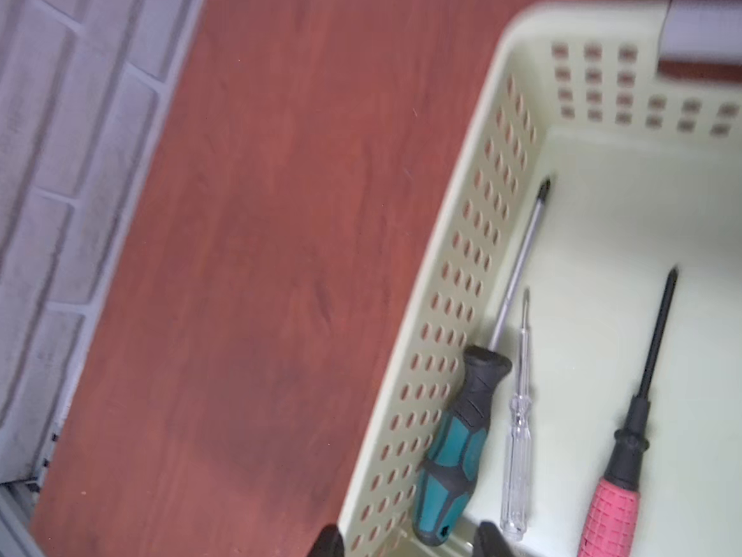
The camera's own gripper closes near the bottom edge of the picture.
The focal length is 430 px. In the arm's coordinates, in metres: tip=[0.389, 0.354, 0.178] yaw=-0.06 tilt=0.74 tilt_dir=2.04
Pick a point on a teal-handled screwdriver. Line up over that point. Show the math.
Teal-handled screwdriver: pixel (447, 478)
Going straight down, the gripper lands at: (543, 450)
Gap right in the picture ~ -0.046 m
Gap up in the picture ~ -0.014 m
Picture right, in the arm's axes = (cos(yaw), sin(yaw)) = (cos(-0.06), sin(-0.06)) = (0.998, -0.060)
Picture up, in the arm's axes = (-sin(yaw), cos(yaw)) = (0.060, 0.998)
Move = gap right * picture right + gap up * picture up = -0.046 * (0.998, -0.060) + (-0.014) * (0.060, 0.998) = (-0.047, -0.011) m
New position = tip + move = (0.389, 0.354) + (-0.047, -0.011) = (0.342, 0.343) m
Distance to move = sqrt((-0.047)**2 + (-0.011)**2) = 0.048 m
Lined up before the move (within 0.02 m)? 0.048 >= 0.02, so no
